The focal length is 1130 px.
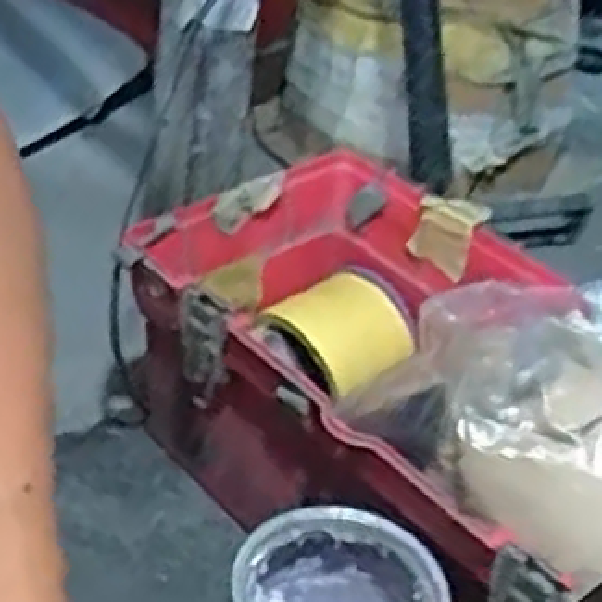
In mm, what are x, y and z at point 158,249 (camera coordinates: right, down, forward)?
(-92, -33, 724)

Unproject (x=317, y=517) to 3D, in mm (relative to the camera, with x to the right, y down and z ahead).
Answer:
(9, 113, 587)

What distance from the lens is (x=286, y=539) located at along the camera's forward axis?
579 mm

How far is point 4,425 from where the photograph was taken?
36.9 cm

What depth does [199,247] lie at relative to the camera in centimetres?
75.7

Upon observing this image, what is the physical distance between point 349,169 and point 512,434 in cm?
32.5

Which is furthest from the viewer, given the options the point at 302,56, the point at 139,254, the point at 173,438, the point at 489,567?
the point at 302,56

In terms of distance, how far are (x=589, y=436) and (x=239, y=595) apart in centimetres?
18.2

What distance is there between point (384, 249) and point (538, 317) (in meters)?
0.241

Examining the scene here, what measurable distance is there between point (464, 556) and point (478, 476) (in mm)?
40

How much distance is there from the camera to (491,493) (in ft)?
1.786

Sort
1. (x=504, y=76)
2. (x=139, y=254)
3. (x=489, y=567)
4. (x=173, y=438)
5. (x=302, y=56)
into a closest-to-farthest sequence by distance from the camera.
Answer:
1. (x=489, y=567)
2. (x=139, y=254)
3. (x=173, y=438)
4. (x=504, y=76)
5. (x=302, y=56)

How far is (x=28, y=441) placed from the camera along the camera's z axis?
370 mm

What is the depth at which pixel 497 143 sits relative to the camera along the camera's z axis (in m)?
1.089

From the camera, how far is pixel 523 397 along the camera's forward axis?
552mm

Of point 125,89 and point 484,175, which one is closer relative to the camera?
point 484,175

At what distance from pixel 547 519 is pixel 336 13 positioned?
69.4cm

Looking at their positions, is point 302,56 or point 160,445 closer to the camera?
point 160,445

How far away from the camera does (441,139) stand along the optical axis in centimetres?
102.8

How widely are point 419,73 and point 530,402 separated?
0.435m

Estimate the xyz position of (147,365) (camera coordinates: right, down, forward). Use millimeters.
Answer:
(-108, 45, 785)

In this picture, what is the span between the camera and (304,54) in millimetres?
1175

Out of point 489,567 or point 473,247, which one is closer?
point 489,567
